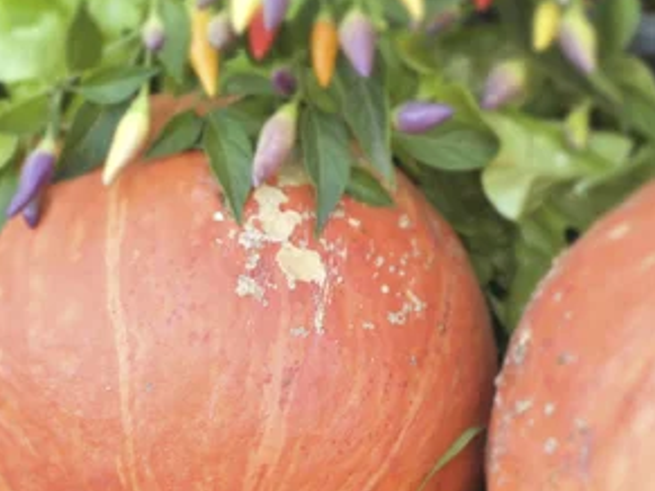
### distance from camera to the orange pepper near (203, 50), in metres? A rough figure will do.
approx. 0.70 metres

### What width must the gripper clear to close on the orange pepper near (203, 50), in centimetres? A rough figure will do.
approx. 1 centimetre

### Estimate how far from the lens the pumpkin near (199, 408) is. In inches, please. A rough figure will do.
approx. 29 inches

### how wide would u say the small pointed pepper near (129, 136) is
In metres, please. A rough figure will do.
approx. 0.01 metres

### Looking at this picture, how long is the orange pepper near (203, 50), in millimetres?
approx. 30 millimetres

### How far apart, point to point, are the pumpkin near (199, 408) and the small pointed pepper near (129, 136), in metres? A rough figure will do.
approx. 0.10 metres

